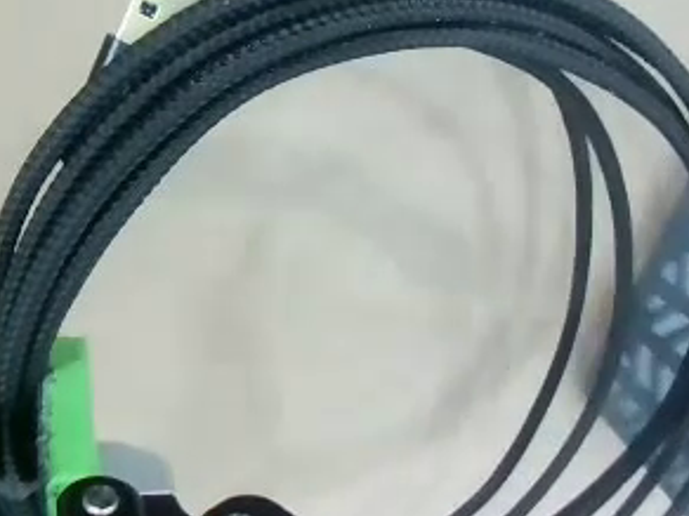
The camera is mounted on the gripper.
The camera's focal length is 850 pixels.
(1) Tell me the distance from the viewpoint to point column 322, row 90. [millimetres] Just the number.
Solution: 196
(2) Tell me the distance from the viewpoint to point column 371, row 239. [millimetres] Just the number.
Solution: 218
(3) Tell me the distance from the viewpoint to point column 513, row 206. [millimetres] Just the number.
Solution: 228
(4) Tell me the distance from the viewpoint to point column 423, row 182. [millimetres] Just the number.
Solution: 216
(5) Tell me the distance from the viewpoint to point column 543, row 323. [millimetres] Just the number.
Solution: 251
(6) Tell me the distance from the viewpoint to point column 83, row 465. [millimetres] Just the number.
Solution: 114
